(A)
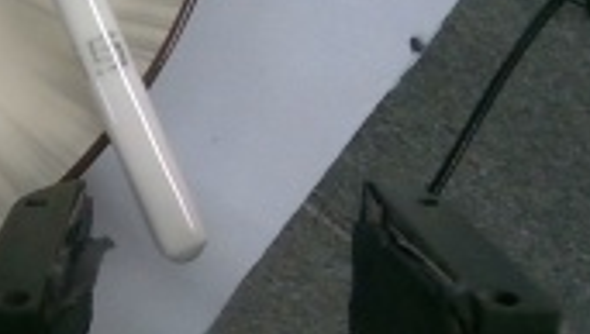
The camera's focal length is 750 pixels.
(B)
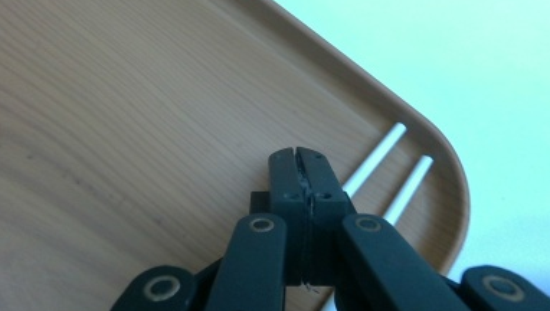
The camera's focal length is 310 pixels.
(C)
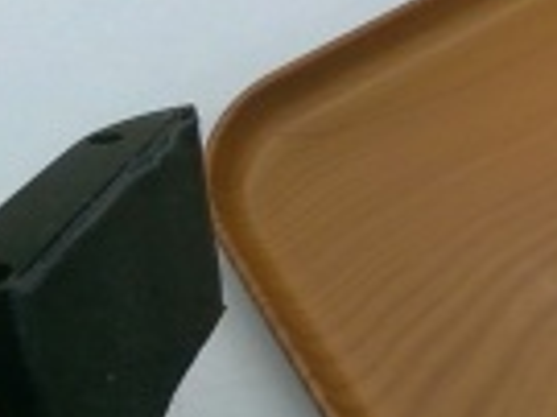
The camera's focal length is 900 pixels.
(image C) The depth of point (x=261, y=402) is 211 mm.
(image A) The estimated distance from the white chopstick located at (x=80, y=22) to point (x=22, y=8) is 23 mm.
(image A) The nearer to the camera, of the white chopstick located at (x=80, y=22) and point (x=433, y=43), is the white chopstick located at (x=80, y=22).
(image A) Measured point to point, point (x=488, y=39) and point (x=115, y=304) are 838 mm apart.
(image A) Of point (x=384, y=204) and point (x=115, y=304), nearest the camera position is point (x=384, y=204).
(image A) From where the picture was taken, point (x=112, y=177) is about 143 mm away.
